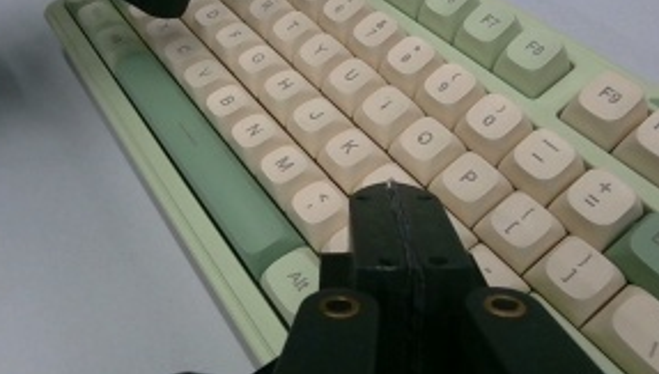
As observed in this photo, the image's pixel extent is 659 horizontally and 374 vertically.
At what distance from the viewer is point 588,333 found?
116mm

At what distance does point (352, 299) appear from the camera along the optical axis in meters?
0.070

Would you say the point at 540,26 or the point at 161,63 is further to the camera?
the point at 161,63

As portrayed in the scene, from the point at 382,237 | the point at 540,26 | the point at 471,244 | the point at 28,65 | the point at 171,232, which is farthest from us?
the point at 28,65

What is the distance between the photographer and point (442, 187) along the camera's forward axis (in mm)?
144

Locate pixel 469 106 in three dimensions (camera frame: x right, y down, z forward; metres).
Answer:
(0.044, -0.025, 0.155)

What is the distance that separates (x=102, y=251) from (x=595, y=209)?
0.547 feet

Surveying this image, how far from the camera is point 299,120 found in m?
0.167

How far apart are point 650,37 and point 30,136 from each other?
27.2 cm

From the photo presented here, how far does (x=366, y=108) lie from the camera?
0.164 metres

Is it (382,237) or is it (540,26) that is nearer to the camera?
(382,237)

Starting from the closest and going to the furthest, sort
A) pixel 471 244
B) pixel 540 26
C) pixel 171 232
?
1. pixel 471 244
2. pixel 540 26
3. pixel 171 232

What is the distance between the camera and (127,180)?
0.206m

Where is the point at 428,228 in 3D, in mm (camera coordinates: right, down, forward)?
(17, 7, 87)

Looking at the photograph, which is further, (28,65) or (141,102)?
(28,65)

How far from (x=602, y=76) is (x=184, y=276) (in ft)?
0.489

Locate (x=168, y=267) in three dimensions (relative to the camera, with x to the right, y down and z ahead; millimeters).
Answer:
(-57, 29, 179)

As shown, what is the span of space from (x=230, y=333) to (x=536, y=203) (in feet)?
0.333

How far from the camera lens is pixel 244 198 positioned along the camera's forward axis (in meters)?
0.157

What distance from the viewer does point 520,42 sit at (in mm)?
158

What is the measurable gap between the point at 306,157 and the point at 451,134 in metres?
0.046

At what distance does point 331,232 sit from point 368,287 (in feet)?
0.224

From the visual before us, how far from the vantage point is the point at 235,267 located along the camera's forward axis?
14.8 cm
